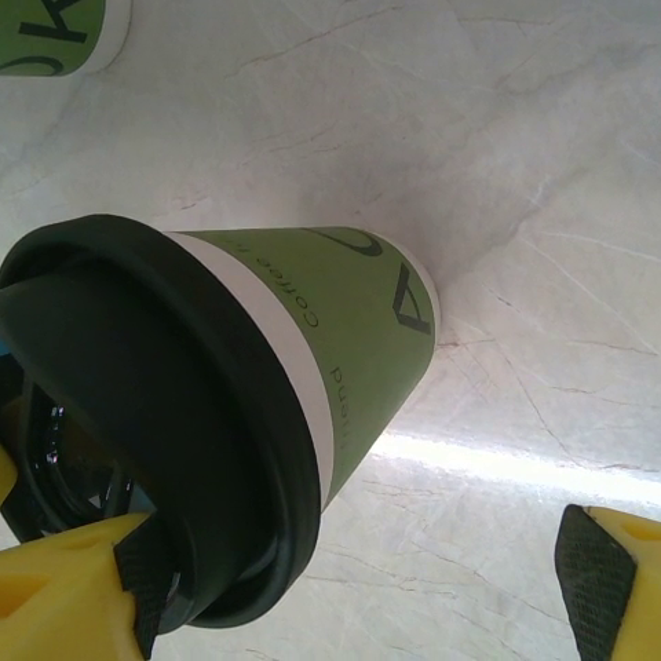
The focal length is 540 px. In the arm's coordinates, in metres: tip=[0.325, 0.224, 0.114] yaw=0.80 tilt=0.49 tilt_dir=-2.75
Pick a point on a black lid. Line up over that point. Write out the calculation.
Black lid: pixel (117, 331)
Where the gripper would land: (497, 359)
Error right in the picture ≈ -0.035 m
Error up in the picture ≈ 0.036 m
Picture right, in the arm's axes = (cos(yaw), sin(yaw)) = (cos(0.80), sin(0.80)) = (0.697, 0.717)
Picture up, in the arm's axes = (-sin(yaw), cos(yaw)) = (-0.717, 0.697)
Move = error right · picture right + error up · picture up = -0.035 · (0.697, 0.717) + 0.036 · (-0.717, 0.697) = (-0.050, 0.000) m
Goal = tip + move = (0.325, 0.224) + (-0.050, 0.000) = (0.275, 0.224) m
Length of the move = √((-0.050)² + 0.000²) = 0.050 m
Lined up before moving (within 0.02 m)? 0.050 ≥ 0.02, so no
